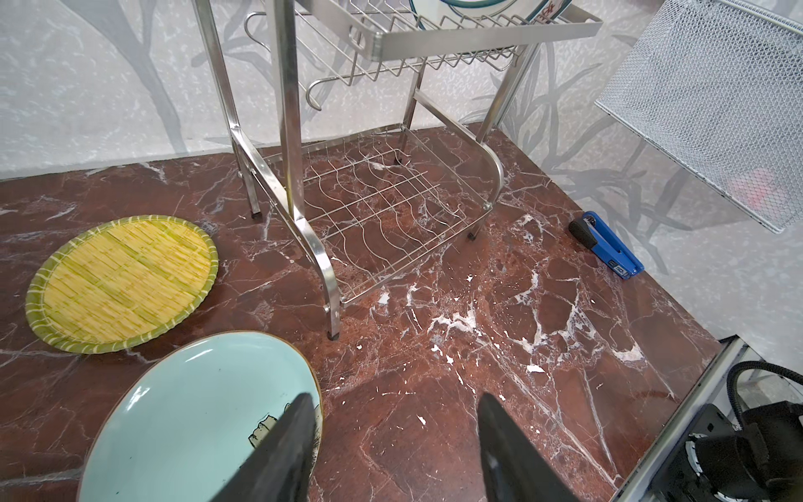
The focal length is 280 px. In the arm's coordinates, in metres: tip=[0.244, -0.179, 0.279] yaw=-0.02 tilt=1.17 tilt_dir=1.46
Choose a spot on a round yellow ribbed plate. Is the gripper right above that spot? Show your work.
Round yellow ribbed plate: pixel (126, 279)
Spot straight below the gripper: (340, 473)
Error right in the image: about -0.287 m
Error up in the image: about 0.179 m
Image right, in the arm's axes = (cos(yaw), sin(yaw)) = (cos(-0.02), sin(-0.02)) = (1.000, -0.020)
Image up, in the arm's axes = (-sin(yaw), cos(yaw)) = (0.020, 1.000)
Move = error right * image right + error up * image up = -0.287 * (1.000, -0.020) + 0.179 * (0.020, 1.000) = (-0.283, 0.185) m
New position = tip + move = (0.244, -0.179) + (-0.283, 0.185) = (-0.039, 0.006) m
Distance to move = sqrt((-0.283)^2 + 0.185^2) = 0.338 m
Lined up (within 0.02 m)? 0.338 >= 0.02, so no
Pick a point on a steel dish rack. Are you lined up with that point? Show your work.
Steel dish rack: pixel (369, 211)
Spot straight below the gripper: (340, 473)
Error right in the image: about 0.007 m
Error up in the image: about 0.363 m
Image right, in the arm's axes = (cos(yaw), sin(yaw)) = (cos(-0.02), sin(-0.02)) = (1.000, -0.020)
Image up, in the arm's axes = (-sin(yaw), cos(yaw)) = (0.020, 1.000)
Move = error right * image right + error up * image up = 0.007 * (1.000, -0.020) + 0.363 * (0.020, 1.000) = (0.014, 0.363) m
New position = tip + move = (0.244, -0.179) + (0.014, 0.363) = (0.258, 0.184) m
Distance to move = sqrt(0.014^2 + 0.363^2) = 0.363 m
Lined up (within 0.02 m)? 0.363 >= 0.02, so no
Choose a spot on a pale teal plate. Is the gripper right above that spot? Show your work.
Pale teal plate: pixel (177, 436)
Spot straight below the gripper: (340, 473)
Error right in the image: about -0.164 m
Error up in the image: about 0.026 m
Image right, in the arm's axes = (cos(yaw), sin(yaw)) = (cos(-0.02), sin(-0.02)) = (1.000, -0.020)
Image up, in the arm's axes = (-sin(yaw), cos(yaw)) = (0.020, 1.000)
Move = error right * image right + error up * image up = -0.164 * (1.000, -0.020) + 0.026 * (0.020, 1.000) = (-0.163, 0.029) m
New position = tip + move = (0.244, -0.179) + (-0.163, 0.029) = (0.081, -0.150) m
Distance to move = sqrt((-0.163)^2 + 0.029^2) = 0.166 m
Lined up (within 0.02 m)? 0.166 >= 0.02, so no
